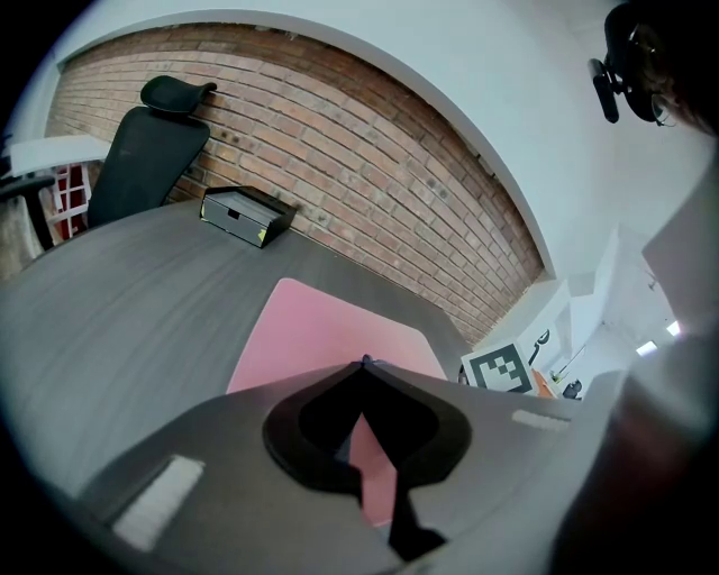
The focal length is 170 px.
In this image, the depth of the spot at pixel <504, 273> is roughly 859mm.
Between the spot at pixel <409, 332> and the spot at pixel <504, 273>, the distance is 865mm.
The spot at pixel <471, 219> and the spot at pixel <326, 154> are 673mm apart.
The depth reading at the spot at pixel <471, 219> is 675mm.
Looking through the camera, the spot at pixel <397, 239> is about 689mm away.
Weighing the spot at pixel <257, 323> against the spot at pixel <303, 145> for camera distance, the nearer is the spot at pixel <257, 323>.
